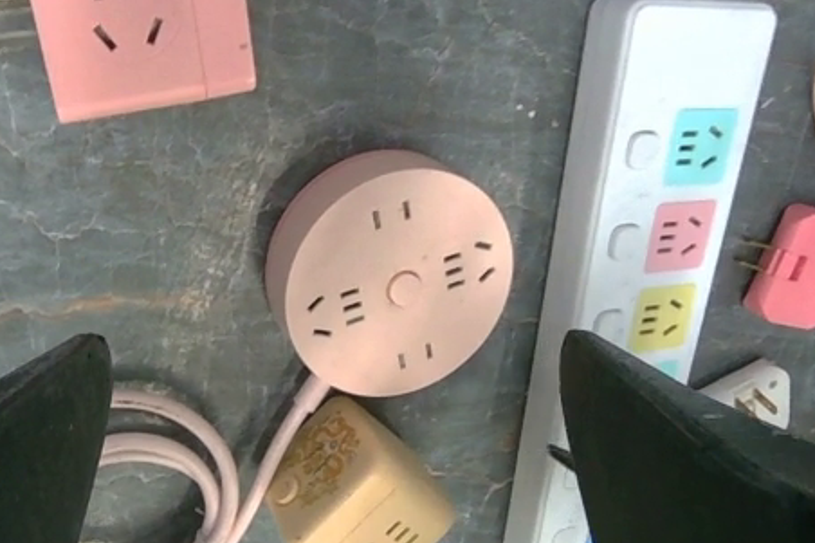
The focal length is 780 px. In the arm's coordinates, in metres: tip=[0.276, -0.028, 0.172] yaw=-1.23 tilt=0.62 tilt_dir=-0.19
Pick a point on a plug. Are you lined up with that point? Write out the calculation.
Plug: at (365, 515)
Where the gripper would land if lowered straight down: (187, 156)
Error right in the image ≈ 0.052 m
Error up in the image ≈ -0.140 m
Image right, in the arm's axes = (cos(yaw), sin(yaw)) = (cos(-1.23), sin(-1.23)) = (0.334, -0.942)
Image up, in the arm's axes = (-sin(yaw), cos(yaw)) = (0.942, 0.334)
Move = error right × image right + error up × image up = 0.052 × (0.334, -0.942) + (-0.140) × (0.942, 0.334) = (-0.115, -0.096) m
Target = tip + move = (0.276, -0.028) + (-0.115, -0.096) = (0.161, -0.124) m
Length of the move = √((-0.115)² + (-0.096)²) = 0.150 m
Lined up (within 0.02 m)? 0.150 ≥ 0.02, so no
